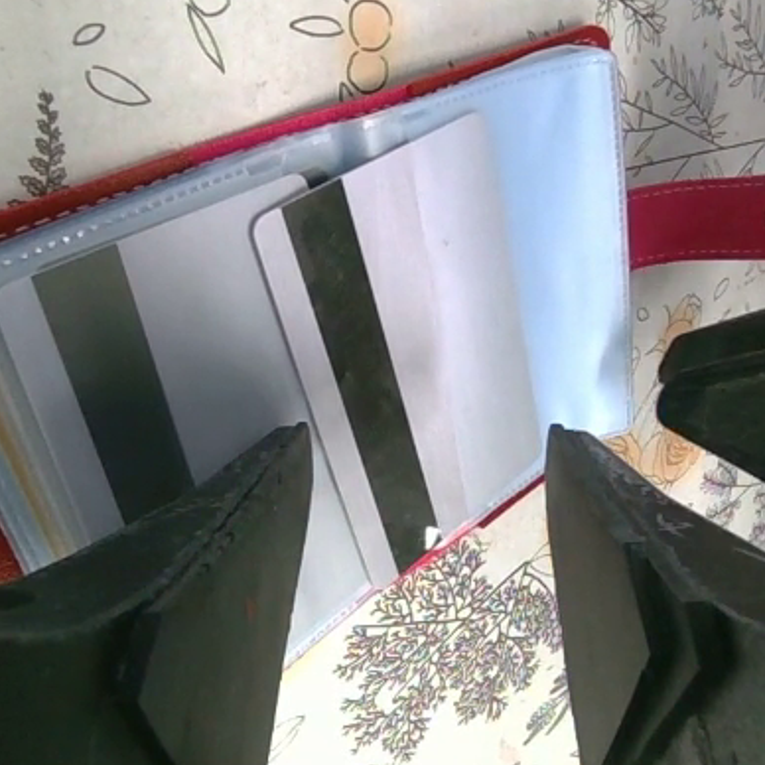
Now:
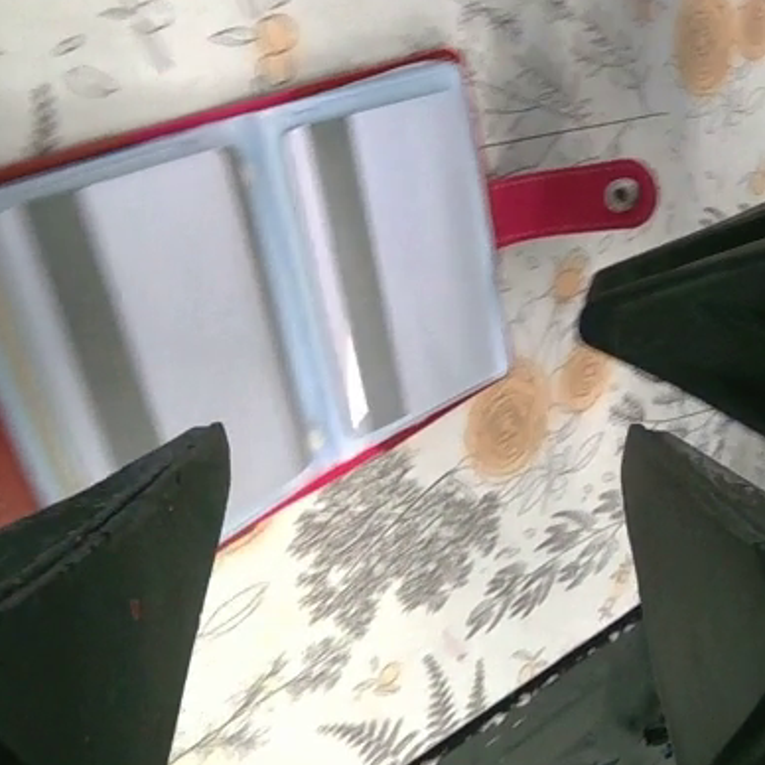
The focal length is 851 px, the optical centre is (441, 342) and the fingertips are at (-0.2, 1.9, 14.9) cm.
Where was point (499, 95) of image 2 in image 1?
[631, 110]
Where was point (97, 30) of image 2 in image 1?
[128, 14]
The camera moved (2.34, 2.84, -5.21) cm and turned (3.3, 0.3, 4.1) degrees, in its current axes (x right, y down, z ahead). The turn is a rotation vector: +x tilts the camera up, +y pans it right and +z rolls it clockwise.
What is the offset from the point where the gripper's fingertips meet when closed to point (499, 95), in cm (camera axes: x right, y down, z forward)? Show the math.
Match in image 1: (631, 110)
Lens distortion: small
Corrected for the turn = (631, 110) rotated by (-3.3, -0.3, -4.1) degrees = (609, 150)
Parallax in x = 609 - 499 = 110 px
Pixels from centre = 609 - 441 = 168 px
Depth = (focal length * move right - pixels from centre * move ahead) / parallax = (851 * 2.34 - 168 * (-5.21)) / 110 = (1991.34 - (-875.28)) / 110 = 2866.62 / 110 = 26.1 cm
Right of the camera = (x - centre x) * depth / focal length = (499 - 441) * 26.1 / 851 = 1.8 cm
Down from the camera = (y - centre y) * depth / focal length = (95 - 342) * 26.1 / 851 = -7.6 cm
Offset = (right, down, depth) - fingertips = (1.8, -7.6, 26.1) - (-0.2, 1.9, 14.9) = (2.0, -9.5, 11.2) cm
Is that point where the fingertips would close? no
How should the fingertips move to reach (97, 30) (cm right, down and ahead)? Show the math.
Match in image 1: (128, 14)
Lens distortion: small
Corrected for the turn = (128, 14) rotated by (-3.3, -0.3, -4.1) degrees = (109, 91)
Parallax in y = 91 - 30 = 61 px
Pixels from centre = 91 - 342 = -251 px
Depth = (focal length * move down - pixels from centre * move ahead) / parallax = (851 * 2.84 - (-251) * (-5.21)) / 61 = (2416.84 - 1307.71) / 61 = 1109.13 / 61 = 18.2 cm
Right of the camera = (x - centre x) * depth / focal length = (97 - 441) * 18.2 / 851 = -7.4 cm
Down from the camera = (y - centre y) * depth / focal length = (30 - 342) * 18.2 / 851 = -6.7 cm
Offset = (right, down, depth) - fingertips = (-7.4, -6.7, 18.2) - (-0.2, 1.9, 14.9) = (-7.2, -8.6, 3.3) cm
Is that point where the fingertips would close? no
